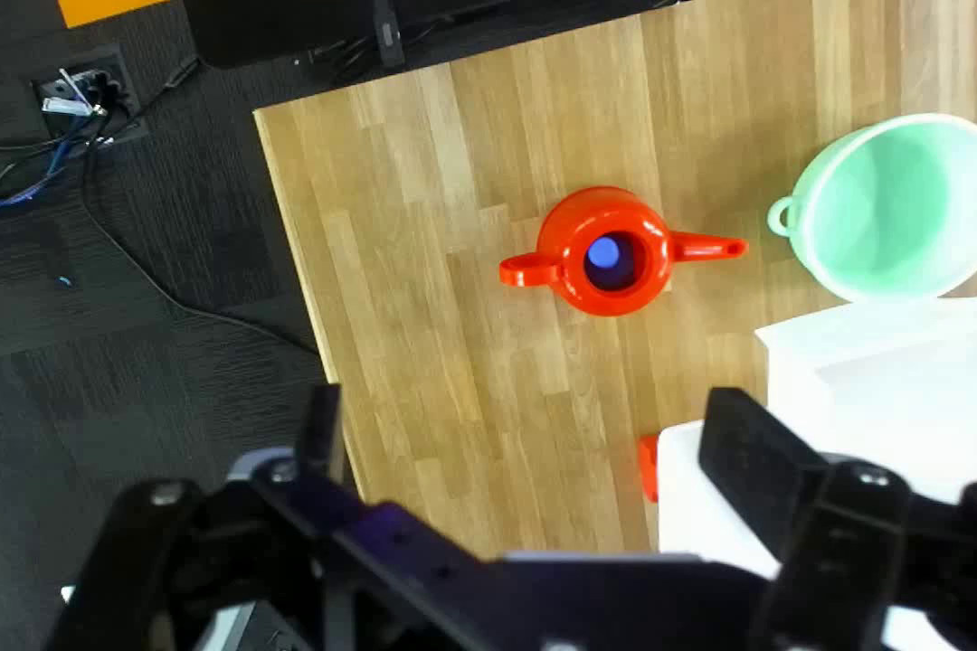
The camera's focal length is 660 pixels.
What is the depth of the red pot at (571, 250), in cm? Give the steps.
Physical size ≈ 9.9 cm
Opposite edges: (601, 315), (642, 201)
Apparent size = √((642 − 601)² + (315 − 201)²) = 121 px
Distance = focal length × physical size ÷ apparent size = 660 × 9.9 ÷ 121 = 54.0 cm
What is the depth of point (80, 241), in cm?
143.9
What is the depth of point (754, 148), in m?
0.594
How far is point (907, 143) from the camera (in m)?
0.572
